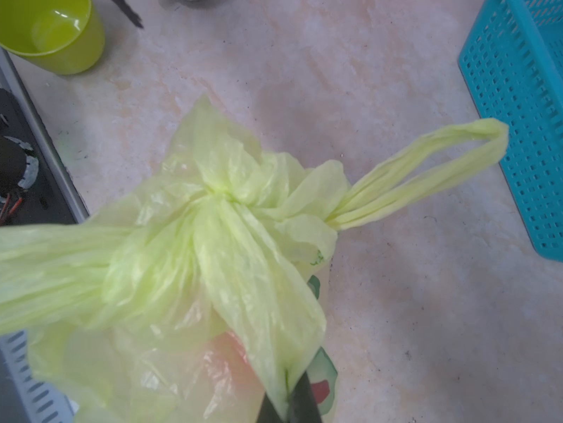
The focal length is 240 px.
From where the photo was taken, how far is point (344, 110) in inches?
12.45

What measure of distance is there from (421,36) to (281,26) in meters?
0.198

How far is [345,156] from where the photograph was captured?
0.997ft

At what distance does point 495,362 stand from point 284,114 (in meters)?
0.376

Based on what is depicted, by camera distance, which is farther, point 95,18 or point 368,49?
point 368,49

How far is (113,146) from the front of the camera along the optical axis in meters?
0.304

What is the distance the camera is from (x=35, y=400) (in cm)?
24.9

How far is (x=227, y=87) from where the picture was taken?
1.054 ft

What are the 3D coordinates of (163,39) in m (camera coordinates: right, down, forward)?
(-0.157, -0.213, 0.333)

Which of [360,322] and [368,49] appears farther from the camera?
[368,49]

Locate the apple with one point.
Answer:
(223, 362)

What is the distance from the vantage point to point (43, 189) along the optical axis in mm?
286

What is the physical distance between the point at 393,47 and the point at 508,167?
0.691 ft

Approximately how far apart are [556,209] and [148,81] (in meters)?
0.490

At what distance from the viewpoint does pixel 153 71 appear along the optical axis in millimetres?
324

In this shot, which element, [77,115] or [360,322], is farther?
[77,115]

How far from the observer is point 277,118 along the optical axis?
314mm

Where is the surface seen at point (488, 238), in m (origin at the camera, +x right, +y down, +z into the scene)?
(0.259, 0.031, 0.283)

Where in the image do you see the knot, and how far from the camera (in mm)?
(220, 194), 87 mm
